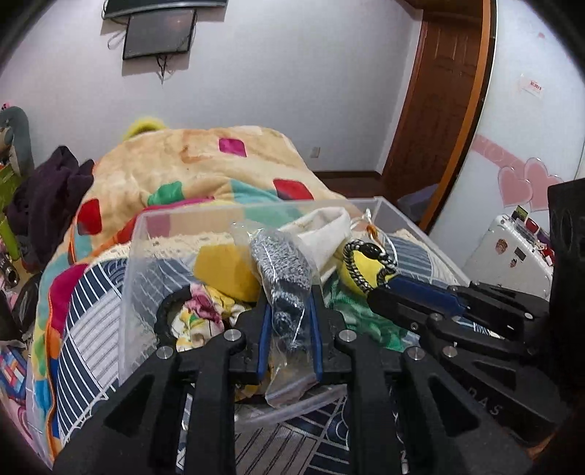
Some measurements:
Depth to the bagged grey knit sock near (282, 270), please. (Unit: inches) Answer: 4.2 in
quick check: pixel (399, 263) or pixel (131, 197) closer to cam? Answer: pixel (399, 263)
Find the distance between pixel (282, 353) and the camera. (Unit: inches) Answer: 4.1 in
